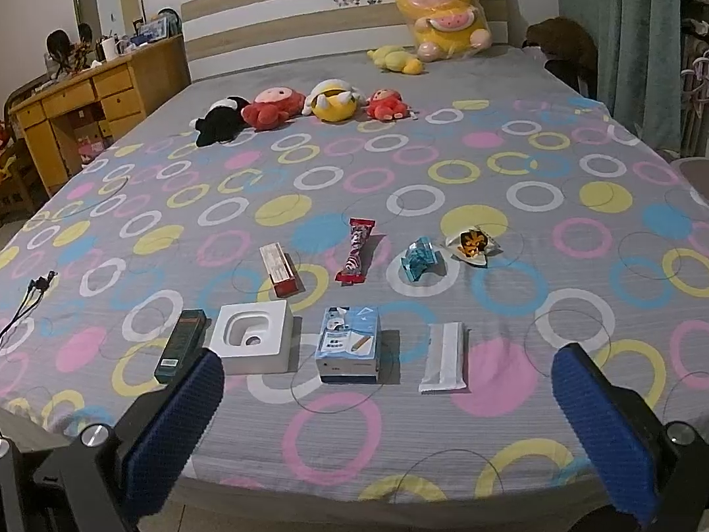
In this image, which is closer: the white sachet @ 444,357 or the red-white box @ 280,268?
white sachet
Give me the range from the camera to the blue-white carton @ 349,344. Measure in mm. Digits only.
413
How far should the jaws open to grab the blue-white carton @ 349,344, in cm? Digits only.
6.6
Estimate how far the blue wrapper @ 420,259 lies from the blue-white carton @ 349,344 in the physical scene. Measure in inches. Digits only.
7.2
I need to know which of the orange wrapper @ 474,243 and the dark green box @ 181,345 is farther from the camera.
orange wrapper
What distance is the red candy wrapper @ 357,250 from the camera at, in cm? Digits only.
58.2
